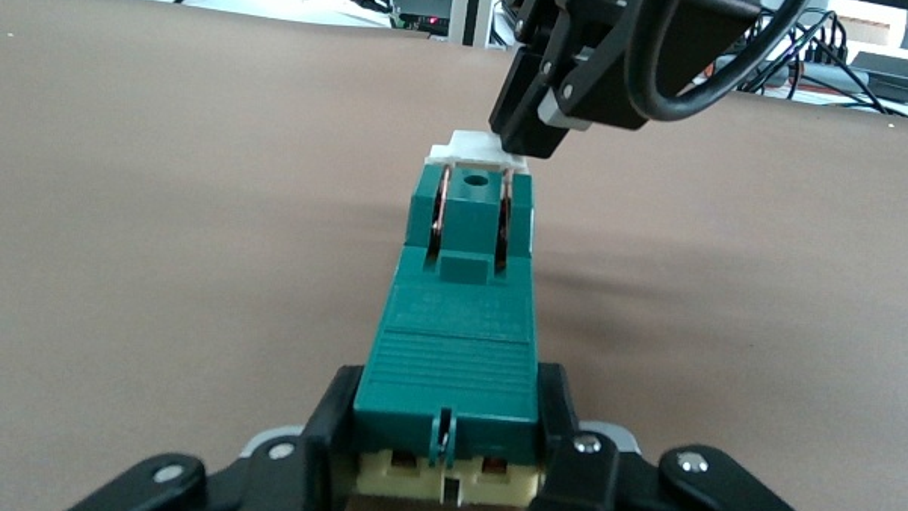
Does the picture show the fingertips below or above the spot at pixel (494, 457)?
above
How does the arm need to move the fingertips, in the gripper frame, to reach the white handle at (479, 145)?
0.7 cm to the right / 6.8 cm up / 7.1 cm forward
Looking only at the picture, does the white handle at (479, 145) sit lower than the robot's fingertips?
no
